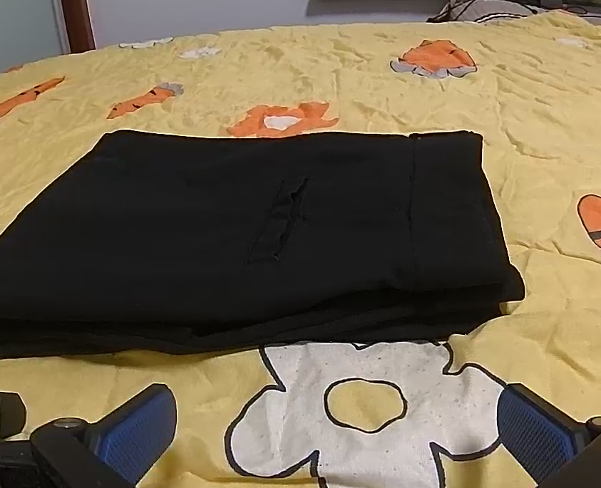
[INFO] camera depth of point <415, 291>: 21.4 centimeters
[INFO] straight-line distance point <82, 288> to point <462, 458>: 17.3 centimeters
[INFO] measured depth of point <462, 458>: 16.2 centimeters
